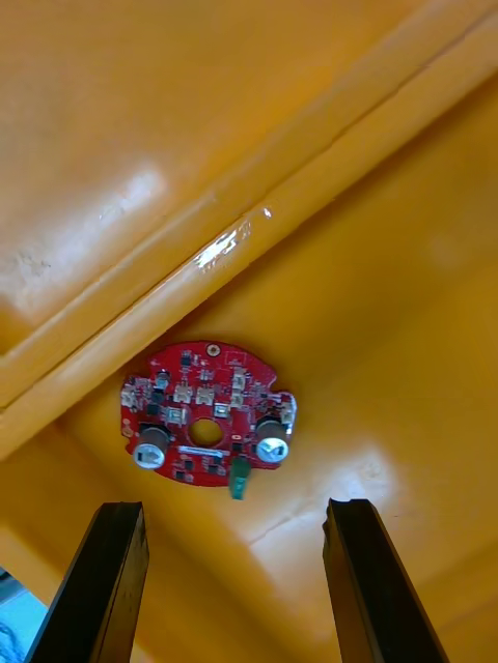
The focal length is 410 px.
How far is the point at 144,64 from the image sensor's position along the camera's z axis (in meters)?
0.185

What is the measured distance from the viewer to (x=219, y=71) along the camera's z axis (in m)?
0.186

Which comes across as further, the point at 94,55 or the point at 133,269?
the point at 94,55

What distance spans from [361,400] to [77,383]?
0.147 meters

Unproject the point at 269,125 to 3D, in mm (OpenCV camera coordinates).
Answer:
(14, -92, 191)

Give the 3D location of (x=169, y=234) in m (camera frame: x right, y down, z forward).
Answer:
(-0.024, -0.030, 0.140)

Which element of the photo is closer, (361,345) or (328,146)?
(328,146)

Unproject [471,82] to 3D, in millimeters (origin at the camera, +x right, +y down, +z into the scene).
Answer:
(75, -77, 129)

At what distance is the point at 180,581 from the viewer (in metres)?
0.230

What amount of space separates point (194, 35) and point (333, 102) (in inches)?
3.69

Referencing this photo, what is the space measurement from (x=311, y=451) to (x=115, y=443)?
0.110 metres

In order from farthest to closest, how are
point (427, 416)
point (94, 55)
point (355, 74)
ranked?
point (427, 416), point (94, 55), point (355, 74)

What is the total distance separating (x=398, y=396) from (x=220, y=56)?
0.193 meters

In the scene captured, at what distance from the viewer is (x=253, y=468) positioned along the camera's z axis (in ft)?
0.761

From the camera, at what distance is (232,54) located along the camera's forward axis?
18.5 centimetres

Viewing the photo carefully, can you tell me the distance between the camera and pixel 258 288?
0.683 feet

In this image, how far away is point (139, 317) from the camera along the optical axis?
14.6 centimetres

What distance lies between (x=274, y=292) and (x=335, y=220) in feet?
0.153

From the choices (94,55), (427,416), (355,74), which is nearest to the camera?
(355,74)

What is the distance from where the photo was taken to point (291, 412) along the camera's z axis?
0.205m

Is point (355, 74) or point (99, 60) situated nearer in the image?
point (355, 74)

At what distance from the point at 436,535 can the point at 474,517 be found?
0.025 metres

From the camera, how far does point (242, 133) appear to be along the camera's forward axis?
19.2cm
